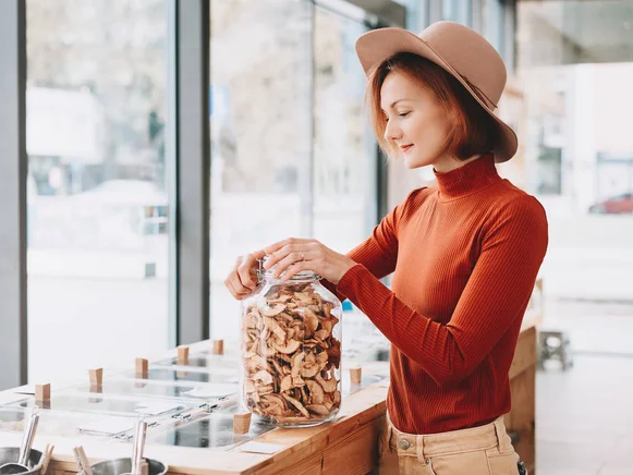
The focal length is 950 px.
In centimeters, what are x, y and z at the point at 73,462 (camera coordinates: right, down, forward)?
(-42, 39, 163)

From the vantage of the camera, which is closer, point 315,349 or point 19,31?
point 315,349

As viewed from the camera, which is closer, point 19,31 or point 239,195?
point 19,31

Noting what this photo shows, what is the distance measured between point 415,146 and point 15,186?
1.33 metres

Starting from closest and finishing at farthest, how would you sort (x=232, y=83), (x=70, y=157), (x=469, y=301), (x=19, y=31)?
(x=469, y=301), (x=19, y=31), (x=70, y=157), (x=232, y=83)

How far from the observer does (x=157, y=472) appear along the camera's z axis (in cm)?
153

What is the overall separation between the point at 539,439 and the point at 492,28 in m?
4.36

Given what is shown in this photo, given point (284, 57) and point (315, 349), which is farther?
point (284, 57)

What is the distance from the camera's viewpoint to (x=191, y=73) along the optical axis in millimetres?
3770

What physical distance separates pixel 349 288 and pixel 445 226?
0.28 metres

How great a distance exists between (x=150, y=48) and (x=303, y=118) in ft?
5.06

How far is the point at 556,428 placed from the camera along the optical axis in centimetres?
557

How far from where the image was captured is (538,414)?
19.5 ft

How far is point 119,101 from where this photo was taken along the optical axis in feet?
12.0

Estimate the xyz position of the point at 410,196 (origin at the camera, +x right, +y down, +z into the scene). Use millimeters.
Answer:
(204, -89, 2066)

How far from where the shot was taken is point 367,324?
11.2ft

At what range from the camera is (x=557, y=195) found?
825 cm

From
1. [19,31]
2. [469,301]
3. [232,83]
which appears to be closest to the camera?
[469,301]

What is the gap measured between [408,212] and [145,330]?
6.91 feet

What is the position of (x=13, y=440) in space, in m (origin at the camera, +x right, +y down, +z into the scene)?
(-0.56, 0.37, 1.75)

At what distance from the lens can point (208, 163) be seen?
3818 millimetres

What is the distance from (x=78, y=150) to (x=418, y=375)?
2.00 metres

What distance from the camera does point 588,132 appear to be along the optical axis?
26.5 feet
